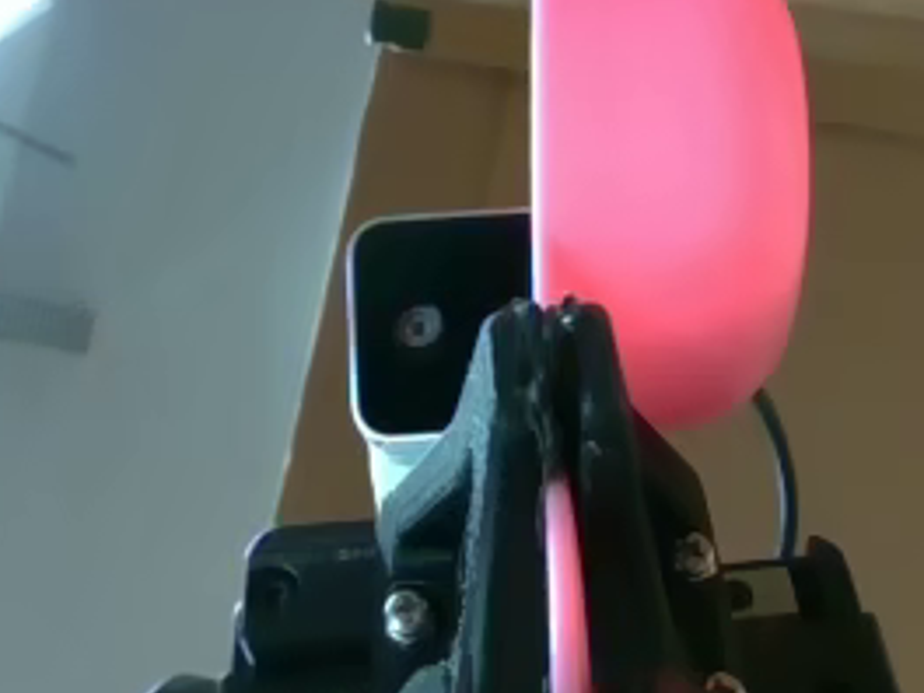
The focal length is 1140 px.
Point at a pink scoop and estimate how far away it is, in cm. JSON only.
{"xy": [670, 71], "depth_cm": 13.5}
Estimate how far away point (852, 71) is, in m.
1.01
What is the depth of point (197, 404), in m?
2.39
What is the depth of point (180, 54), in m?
2.52
